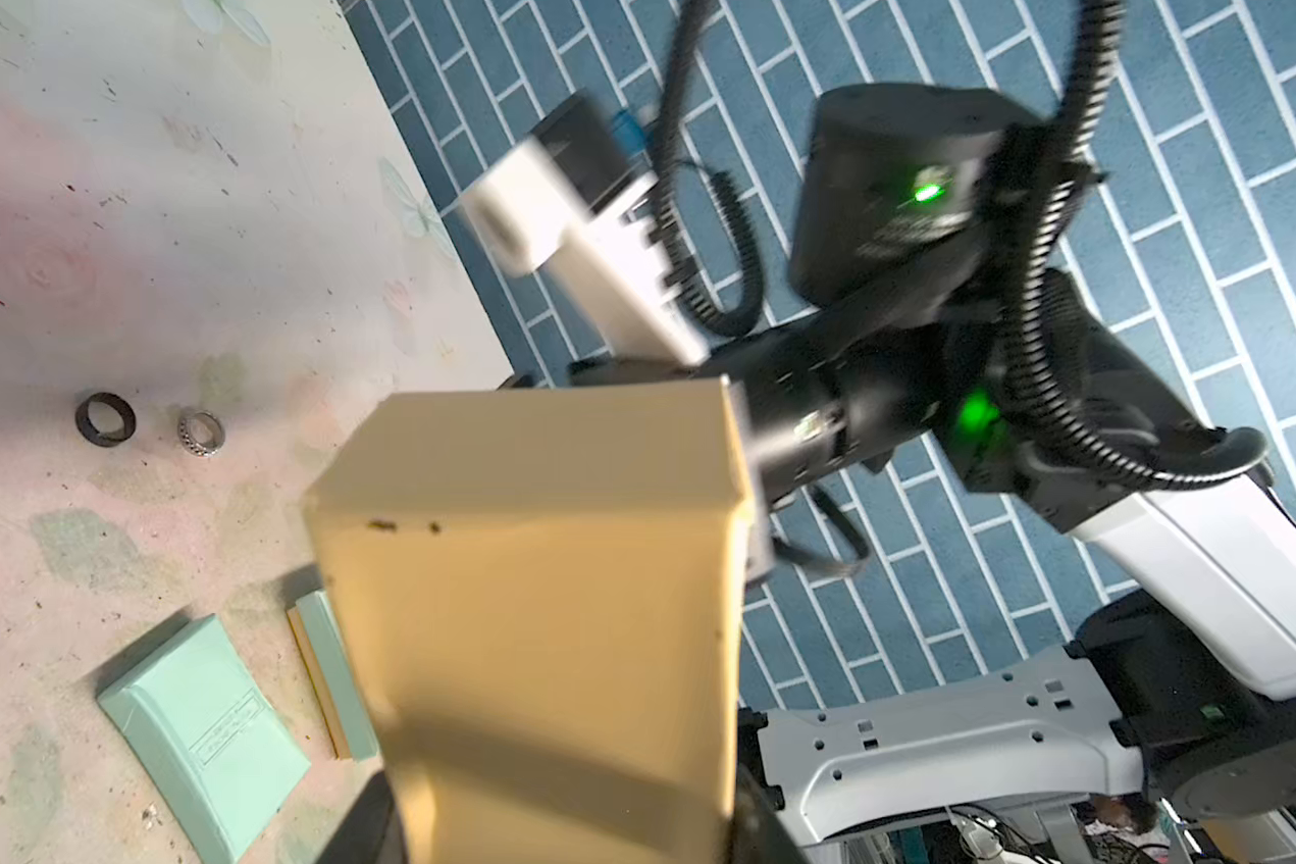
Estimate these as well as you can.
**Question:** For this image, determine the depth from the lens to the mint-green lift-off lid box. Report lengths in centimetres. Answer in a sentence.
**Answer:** The camera depth at the mint-green lift-off lid box is 27.8 centimetres.

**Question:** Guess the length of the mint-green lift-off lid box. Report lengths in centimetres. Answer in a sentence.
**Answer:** The object referred to as the mint-green lift-off lid box is roughly 8.3 centimetres long.

